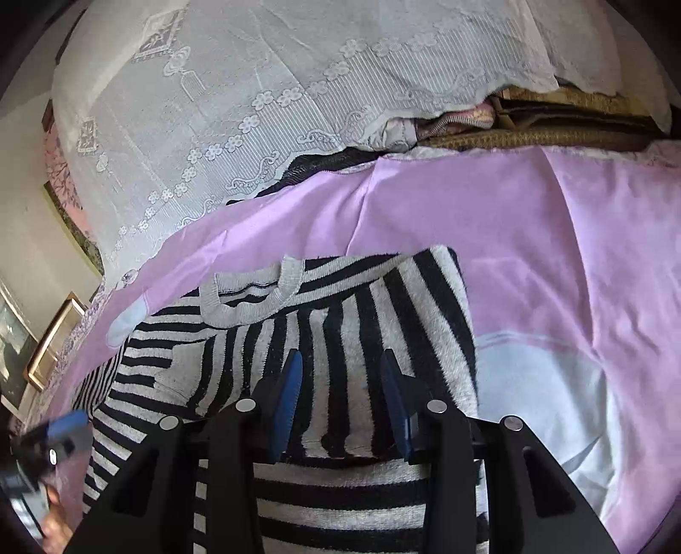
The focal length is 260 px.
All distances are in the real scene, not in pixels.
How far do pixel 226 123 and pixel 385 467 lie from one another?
0.639 meters

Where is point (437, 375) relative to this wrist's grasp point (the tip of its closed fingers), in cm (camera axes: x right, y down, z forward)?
(5.3, 1.2, 0.8)

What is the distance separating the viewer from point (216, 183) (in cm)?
56.5

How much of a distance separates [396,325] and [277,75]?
51.6 cm

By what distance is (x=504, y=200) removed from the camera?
0.737ft

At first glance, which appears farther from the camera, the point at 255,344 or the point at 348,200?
the point at 348,200

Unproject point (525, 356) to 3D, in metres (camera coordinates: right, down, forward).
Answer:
(0.114, 0.041, 0.131)

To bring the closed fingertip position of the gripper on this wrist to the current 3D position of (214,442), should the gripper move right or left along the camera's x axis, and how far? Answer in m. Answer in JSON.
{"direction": "left", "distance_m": 0.038}

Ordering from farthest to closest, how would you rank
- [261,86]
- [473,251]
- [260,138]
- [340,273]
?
[260,138]
[261,86]
[340,273]
[473,251]

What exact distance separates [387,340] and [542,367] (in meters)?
0.106

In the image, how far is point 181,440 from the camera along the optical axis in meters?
0.059

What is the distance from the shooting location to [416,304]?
18.0cm

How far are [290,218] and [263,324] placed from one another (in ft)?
0.682

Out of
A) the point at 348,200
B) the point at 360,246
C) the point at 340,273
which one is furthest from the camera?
the point at 348,200

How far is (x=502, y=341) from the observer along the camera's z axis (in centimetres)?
14.4

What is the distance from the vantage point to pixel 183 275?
379 millimetres

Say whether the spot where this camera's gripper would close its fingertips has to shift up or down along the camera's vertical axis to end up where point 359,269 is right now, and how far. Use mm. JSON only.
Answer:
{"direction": "up", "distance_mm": 56}

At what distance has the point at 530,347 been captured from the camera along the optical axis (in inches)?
5.29

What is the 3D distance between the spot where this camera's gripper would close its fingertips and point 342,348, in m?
0.053

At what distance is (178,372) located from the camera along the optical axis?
229mm

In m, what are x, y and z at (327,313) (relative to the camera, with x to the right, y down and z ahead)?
(-0.012, 0.019, 0.220)

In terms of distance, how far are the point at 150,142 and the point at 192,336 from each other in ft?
1.949

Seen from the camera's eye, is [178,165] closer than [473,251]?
No

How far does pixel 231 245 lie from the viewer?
39.3cm

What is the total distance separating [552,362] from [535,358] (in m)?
0.013

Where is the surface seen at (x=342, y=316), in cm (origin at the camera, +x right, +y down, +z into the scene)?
(0.0, 2.1, 20.7)
